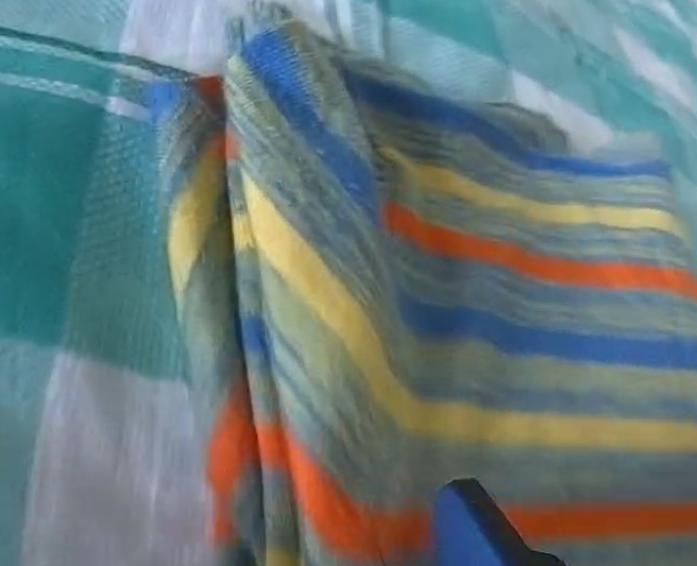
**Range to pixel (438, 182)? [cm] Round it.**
I'd estimate 21 cm.

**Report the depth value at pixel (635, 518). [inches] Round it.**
I'd estimate 7 in.

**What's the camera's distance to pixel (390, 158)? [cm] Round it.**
Looks like 21 cm.

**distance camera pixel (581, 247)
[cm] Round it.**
Around 23 cm.

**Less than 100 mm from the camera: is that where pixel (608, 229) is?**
nope

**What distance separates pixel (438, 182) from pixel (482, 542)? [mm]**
approx 138 mm

